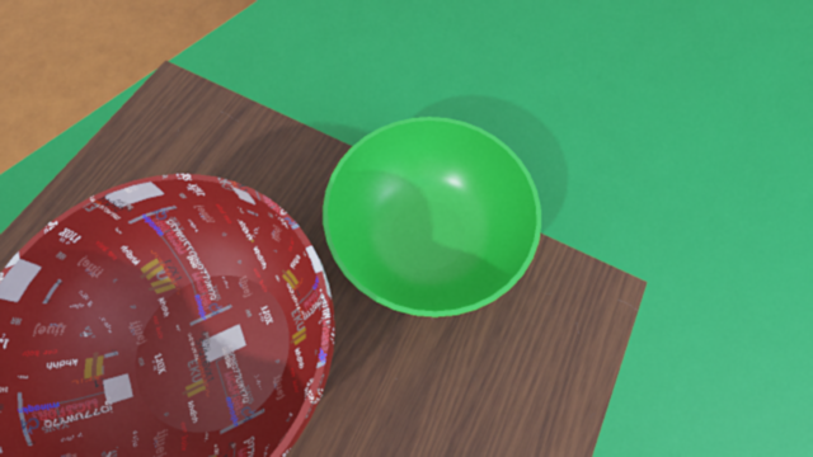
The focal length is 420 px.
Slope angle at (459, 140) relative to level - 70°
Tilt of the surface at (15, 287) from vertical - 2°
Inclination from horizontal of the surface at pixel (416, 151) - 59°
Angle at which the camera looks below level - 68°
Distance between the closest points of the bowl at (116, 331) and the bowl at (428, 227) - 0.010 m
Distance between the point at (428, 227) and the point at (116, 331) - 0.225 m
